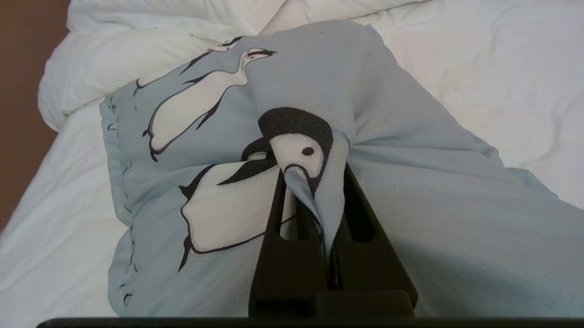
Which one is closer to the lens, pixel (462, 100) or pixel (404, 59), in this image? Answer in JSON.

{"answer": "pixel (462, 100)"}

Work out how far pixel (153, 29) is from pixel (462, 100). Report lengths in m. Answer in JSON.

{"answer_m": 0.826}

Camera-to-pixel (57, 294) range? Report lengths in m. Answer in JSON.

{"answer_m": 0.511}

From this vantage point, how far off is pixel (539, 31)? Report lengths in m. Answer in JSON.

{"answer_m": 0.646}

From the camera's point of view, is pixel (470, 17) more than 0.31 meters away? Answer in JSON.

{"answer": true}

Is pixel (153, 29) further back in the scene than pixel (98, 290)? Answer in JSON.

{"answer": true}

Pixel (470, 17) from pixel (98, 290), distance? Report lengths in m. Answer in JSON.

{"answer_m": 1.001}

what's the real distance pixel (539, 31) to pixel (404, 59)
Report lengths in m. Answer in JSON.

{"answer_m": 0.296}

